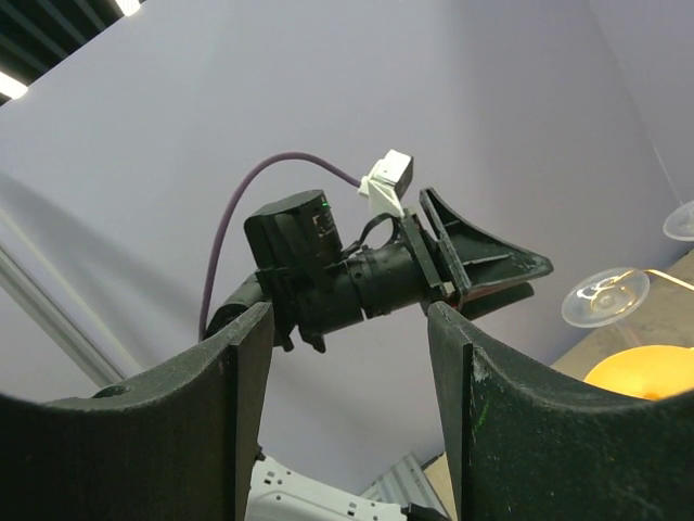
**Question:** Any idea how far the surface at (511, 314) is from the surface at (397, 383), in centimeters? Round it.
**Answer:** 26 centimeters

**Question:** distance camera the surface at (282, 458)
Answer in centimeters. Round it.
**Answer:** 78 centimeters

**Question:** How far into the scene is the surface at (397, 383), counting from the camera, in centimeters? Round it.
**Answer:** 80 centimeters

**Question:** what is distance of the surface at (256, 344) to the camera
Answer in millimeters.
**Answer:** 121 millimeters

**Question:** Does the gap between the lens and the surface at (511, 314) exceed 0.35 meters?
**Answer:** yes

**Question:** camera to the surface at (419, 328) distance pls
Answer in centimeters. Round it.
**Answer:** 79 centimeters

